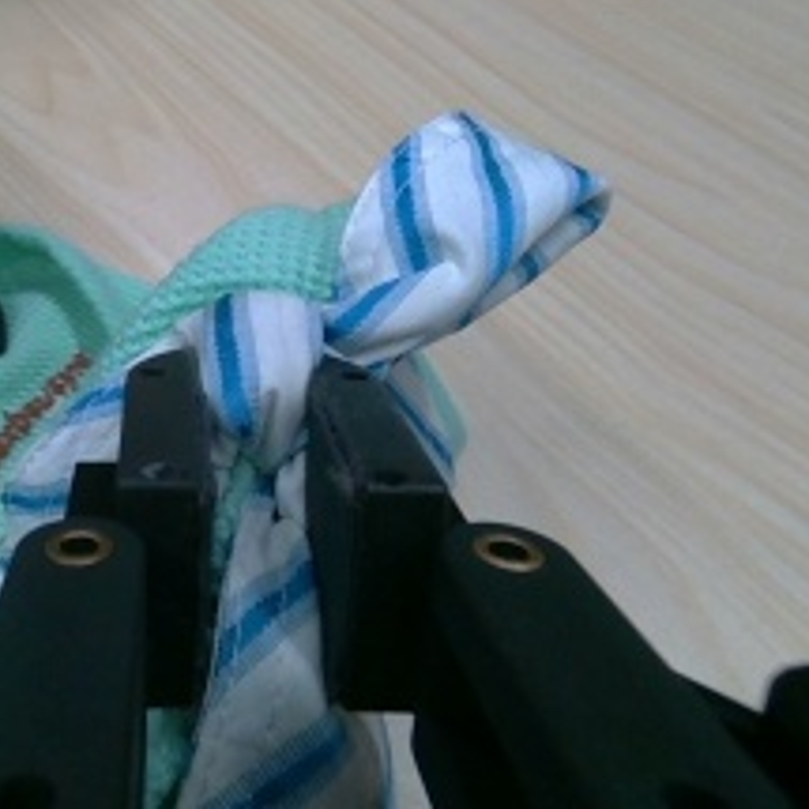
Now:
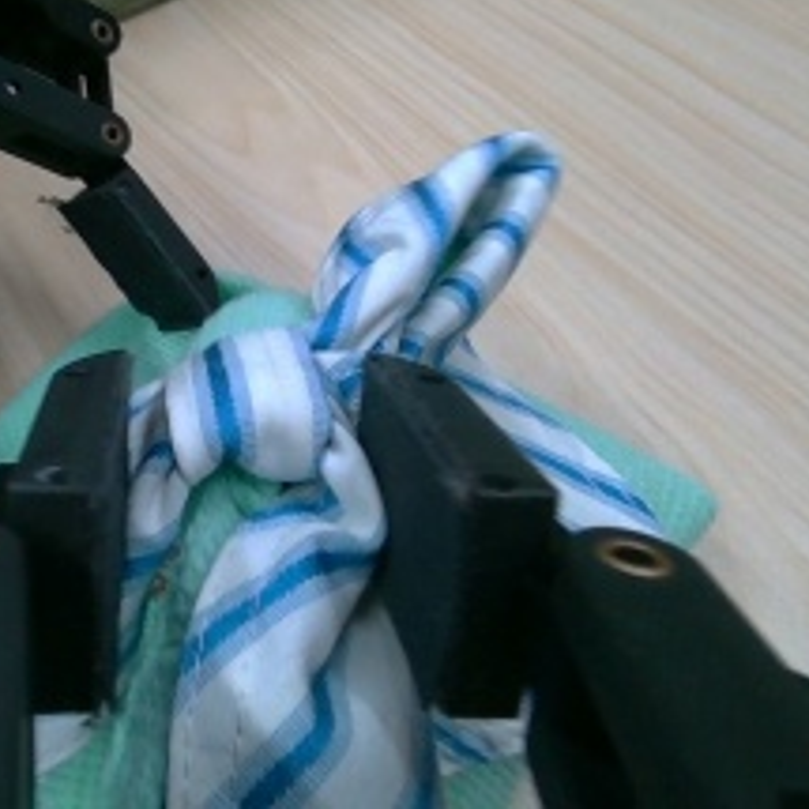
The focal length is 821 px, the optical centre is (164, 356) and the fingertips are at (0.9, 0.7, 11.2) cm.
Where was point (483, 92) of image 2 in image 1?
[273, 58]
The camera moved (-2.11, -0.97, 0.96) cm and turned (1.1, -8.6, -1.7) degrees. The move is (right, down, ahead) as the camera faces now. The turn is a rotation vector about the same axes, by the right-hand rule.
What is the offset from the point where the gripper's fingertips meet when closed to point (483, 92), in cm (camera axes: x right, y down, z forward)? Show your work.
Same point in image 1: (273, 58)
Lens distortion: small
With the camera's turn undone = (273, 58) rotated by (-1.1, 8.6, 1.7) degrees = (410, 72)
Parallax in x = 410 - 483 = -73 px
Pixels from centre = 410 - 164 = 246 px
Depth = (focal length * move right - pixels from centre * move ahead) / parallax = (821 * (-2.11) - 246 * 0.96) / (-73) = (-1732.31 - 236.16) / (-73) = -1968.47 / (-73) = 27.0 cm
Right of the camera: about 10.6 cm
Down from the camera: about -8.8 cm
Offset = (right, down, depth) - fingertips = (10.6, -8.8, 27.0) - (0.9, 0.7, 11.2) = (9.7, -9.5, 15.8) cm
Between the fingers? no
